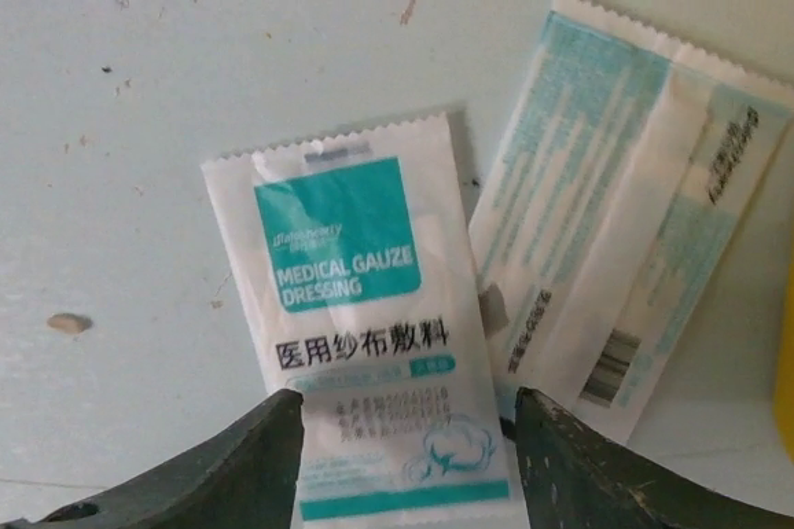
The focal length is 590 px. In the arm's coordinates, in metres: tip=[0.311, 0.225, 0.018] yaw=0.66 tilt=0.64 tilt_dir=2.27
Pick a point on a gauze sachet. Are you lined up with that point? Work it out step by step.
Gauze sachet: at (337, 206)
Going straight down, the gripper lands at: (407, 393)
Gap right in the picture: about -0.017 m
Gap up in the picture: about 0.047 m
Picture right, in the arm's axes = (cos(yaw), sin(yaw)) = (cos(0.66), sin(0.66)) = (0.790, 0.613)
Picture up, in the arm's axes = (-sin(yaw), cos(yaw)) = (-0.613, 0.790)
Move = gap right * picture right + gap up * picture up = -0.017 * (0.790, 0.613) + 0.047 * (-0.613, 0.790) = (-0.042, 0.027) m
Goal = tip + move = (0.311, 0.225) + (-0.042, 0.027) = (0.269, 0.252) m
Distance to move = sqrt((-0.042)^2 + 0.027^2) = 0.050 m
Lined up (within 0.02 m)? 0.050 >= 0.02, so no
